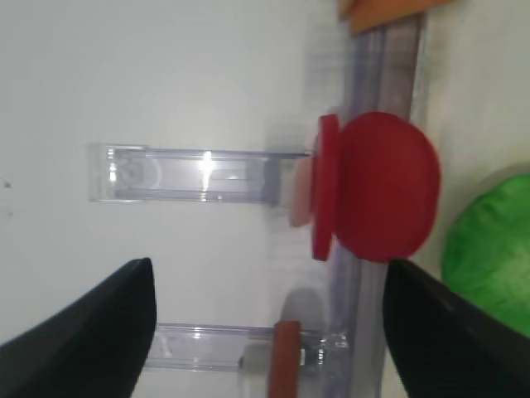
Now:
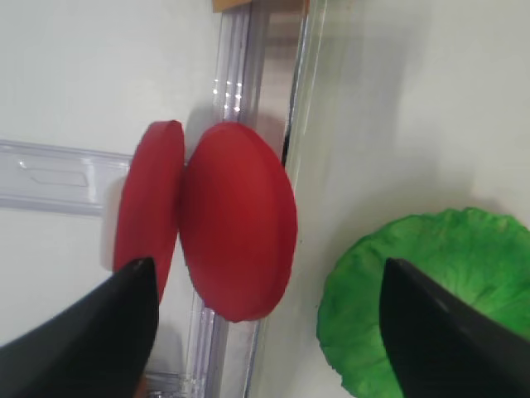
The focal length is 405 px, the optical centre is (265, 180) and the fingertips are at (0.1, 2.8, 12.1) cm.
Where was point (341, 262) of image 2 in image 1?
[460, 219]
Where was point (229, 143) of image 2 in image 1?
[378, 126]
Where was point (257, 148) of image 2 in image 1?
[406, 128]
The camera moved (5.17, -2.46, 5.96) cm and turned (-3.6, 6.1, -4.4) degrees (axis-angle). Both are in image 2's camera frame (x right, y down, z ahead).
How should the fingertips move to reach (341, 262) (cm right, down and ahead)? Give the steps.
In image 1: (460, 219)
Lens distortion: small
Without the rotation = (460, 219) rotated by (3.6, -6.1, 4.4) degrees = (406, 205)
Disparity in x = 406 − 341 = 65 px
Pixels from centre = 406 − 265 = 141 px
Depth = (focal length × move right − pixels from centre × move ahead) / disparity = (405 × 5.17 − 141 × 5.96) / 65 = (2093.85 − 840.36) / 65 = 1253.49 / 65 = 19.3 cm
Right of the camera = (x − centre x) × depth / focal length = (341 − 265) × 19.3 / 405 = 3.6 cm
Down from the camera = (y − centre y) × depth / focal length = (262 − 180) × 19.3 / 405 = 3.9 cm
From the fingertips = (right, down, depth) − fingertips = (3.6, 3.9, 19.3) − (0.1, 2.8, 12.1) = (3.5, 1.1, 7.2) cm
Would the fingertips close on that exact spot? no
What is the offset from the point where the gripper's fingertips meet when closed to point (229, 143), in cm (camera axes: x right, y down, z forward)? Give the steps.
In image 1: (378, 126)
Lens distortion: small
Without the rotation = (378, 126) rotated by (3.6, -6.1, 4.4) degrees = (338, 109)
Disparity in x = 338 − 229 = 109 px
Pixels from centre = 338 − 265 = 73 px
Depth = (focal length × move right − pixels from centre × move ahead) / disparity = (405 × 5.17 − 73 × 5.96) / 109 = (2093.85 − 435.08) / 109 = 1658.77 / 109 = 15.2 cm
Right of the camera = (x − centre x) × depth / focal length = (229 − 265) × 15.2 / 405 = -1.4 cm
Down from the camera = (y − centre y) × depth / focal length = (143 − 180) × 15.2 / 405 = -1.4 cm
From the fingertips = (right, down, depth) − fingertips = (-1.4, -1.4, 15.2) − (0.1, 2.8, 12.1) = (-1.5, -4.2, 3.1) cm
Would the fingertips close on that exact spot? no
